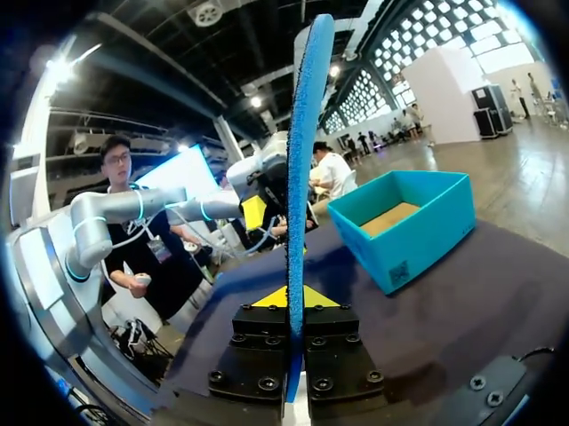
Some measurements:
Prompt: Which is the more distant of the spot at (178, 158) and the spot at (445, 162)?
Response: the spot at (445, 162)

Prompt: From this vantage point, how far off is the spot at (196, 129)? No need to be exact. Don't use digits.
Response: nineteen feet

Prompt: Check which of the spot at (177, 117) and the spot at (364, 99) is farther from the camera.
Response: the spot at (364, 99)

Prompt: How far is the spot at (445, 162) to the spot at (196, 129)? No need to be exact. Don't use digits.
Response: twenty-five feet

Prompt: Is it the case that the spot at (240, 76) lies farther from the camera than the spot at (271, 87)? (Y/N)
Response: N

